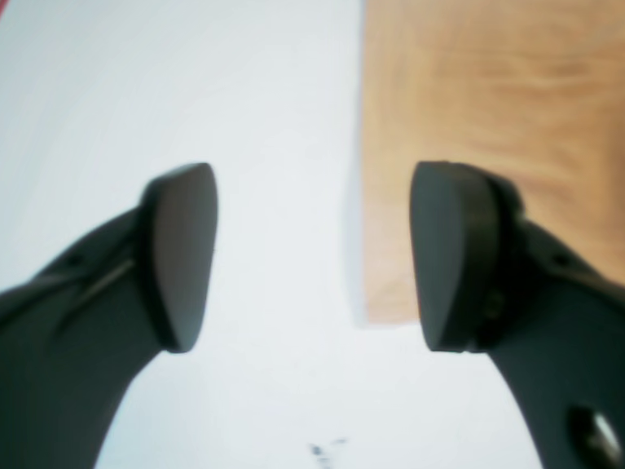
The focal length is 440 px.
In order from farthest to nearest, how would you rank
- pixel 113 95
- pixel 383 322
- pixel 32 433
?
pixel 113 95, pixel 383 322, pixel 32 433

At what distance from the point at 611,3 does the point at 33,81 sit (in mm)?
425

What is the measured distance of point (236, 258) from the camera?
255mm

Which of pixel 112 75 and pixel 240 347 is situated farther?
pixel 112 75

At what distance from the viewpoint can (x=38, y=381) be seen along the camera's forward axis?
65mm

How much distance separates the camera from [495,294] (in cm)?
8.3

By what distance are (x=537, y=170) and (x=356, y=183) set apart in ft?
0.34

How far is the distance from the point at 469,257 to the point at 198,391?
0.19 metres

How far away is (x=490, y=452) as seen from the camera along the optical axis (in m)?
0.20

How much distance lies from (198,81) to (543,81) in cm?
23.0

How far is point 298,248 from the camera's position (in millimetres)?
251

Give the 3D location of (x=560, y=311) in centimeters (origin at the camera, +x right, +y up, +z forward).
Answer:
(4.0, -1.2, 7.1)

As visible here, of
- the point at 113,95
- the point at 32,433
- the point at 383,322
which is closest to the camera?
the point at 32,433

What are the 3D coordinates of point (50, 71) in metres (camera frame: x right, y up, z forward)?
(-0.204, 0.128, 0.346)

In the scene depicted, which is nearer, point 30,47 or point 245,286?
point 245,286

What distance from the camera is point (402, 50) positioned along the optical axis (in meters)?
0.29

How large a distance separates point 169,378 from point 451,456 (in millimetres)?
143

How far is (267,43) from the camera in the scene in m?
0.32

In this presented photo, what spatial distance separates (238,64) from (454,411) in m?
0.26

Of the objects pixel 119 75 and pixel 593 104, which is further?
pixel 119 75

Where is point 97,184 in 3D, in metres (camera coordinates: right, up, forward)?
(-0.141, 0.033, 0.295)

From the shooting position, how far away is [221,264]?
255mm

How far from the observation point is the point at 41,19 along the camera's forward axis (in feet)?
1.22
